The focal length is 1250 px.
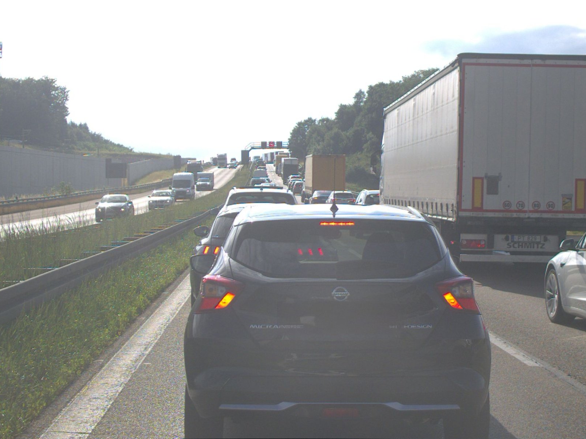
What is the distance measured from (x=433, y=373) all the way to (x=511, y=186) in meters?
15.8

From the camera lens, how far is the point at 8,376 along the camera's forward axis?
8806mm

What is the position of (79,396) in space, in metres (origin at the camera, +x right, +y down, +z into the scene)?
(-1.62, 1.34, 9.50)

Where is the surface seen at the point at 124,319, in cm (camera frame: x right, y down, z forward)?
(-192, 114, 1430)

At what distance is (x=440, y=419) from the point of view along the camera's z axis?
21.5 ft

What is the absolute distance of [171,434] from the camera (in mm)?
8031

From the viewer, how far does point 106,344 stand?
1237 cm

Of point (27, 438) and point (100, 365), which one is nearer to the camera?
point (27, 438)

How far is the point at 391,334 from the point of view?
666cm

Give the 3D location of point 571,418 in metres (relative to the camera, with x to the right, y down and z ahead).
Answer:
(1.93, 1.37, 8.73)

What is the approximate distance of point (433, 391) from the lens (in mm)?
6640

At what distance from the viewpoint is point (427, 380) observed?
6.70 m

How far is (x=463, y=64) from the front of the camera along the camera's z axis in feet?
74.2

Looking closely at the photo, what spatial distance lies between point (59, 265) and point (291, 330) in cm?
712

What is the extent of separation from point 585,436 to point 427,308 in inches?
80.7

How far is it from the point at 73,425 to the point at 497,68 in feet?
50.0

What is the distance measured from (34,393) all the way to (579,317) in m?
7.48

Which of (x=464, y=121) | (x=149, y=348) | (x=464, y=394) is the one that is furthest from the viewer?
(x=464, y=121)

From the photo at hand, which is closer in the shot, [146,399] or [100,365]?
[146,399]

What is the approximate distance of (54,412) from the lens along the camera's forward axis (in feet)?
29.2

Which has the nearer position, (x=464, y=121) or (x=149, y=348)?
(x=149, y=348)

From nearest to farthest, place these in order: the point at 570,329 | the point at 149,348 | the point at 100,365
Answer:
the point at 100,365
the point at 149,348
the point at 570,329

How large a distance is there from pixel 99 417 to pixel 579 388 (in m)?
3.94
